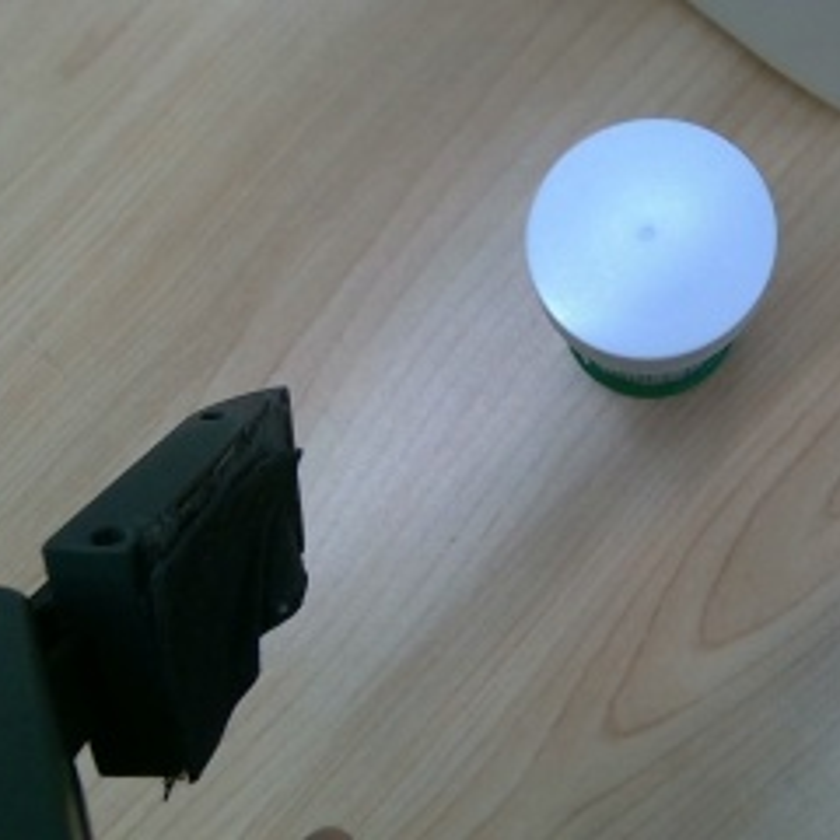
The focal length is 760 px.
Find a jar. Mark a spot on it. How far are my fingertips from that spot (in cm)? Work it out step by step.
Where the fingertips would meet: pixel (590, 470), depth: about 11.4 cm
Jar: pixel (656, 253), depth: about 12.1 cm
Forward = object depth - fingertip depth = 12.1 - 11.4 = 0.7 cm
Right of the fingertips: about 1.1 cm
Down from the fingertips: about -3.4 cm
Straight-line distance = sqrt(forward^2 + right^2 + down^2) = sqrt(0.7^2 + 1.1^2 + (-3.4)^2) = 3.6 cm
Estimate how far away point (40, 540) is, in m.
0.196
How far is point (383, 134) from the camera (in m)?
0.190
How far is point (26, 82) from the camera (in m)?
0.211
